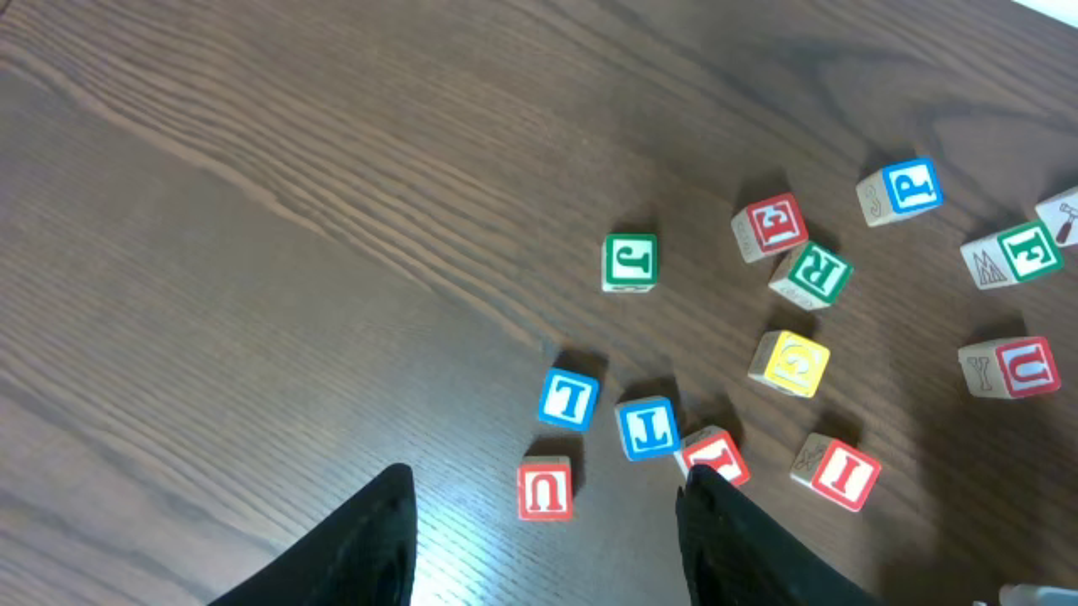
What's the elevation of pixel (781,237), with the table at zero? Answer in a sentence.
It's 3.0cm up.
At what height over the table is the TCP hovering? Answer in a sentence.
The tips are 25.0cm up.
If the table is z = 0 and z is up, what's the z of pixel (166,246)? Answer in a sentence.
It's 0.0cm up.
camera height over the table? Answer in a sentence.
It's 34.8cm up.
